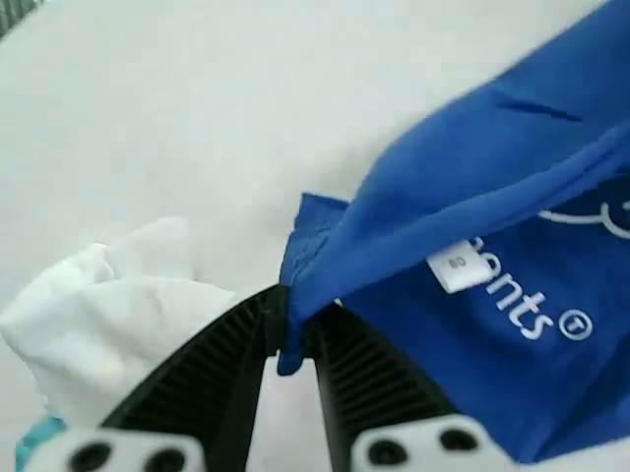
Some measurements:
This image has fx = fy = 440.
- camera to the spot at pixel column 622, row 348 distance pls
Answer in m. Tell me briefly.
- 0.189 meters, roughly.
- which of the spot at pixel column 21, row 143 and the spot at pixel column 425, row 80 does the camera see from farther away
Answer in a sentence.
- The spot at pixel column 21, row 143 is deeper.
- Is the spot at pixel column 453, row 447 in excess of 0.033 meters from the lens? Answer yes or no.
- yes
- depth of the spot at pixel column 540, row 305
Answer in m. Tell me briefly.
- About 0.199 meters.
- Estimate the distance that separates the spot at pixel column 301, row 436 and the spot at pixel column 21, row 143. Answer in m. Tell me briefly.
- Approximately 0.324 meters.
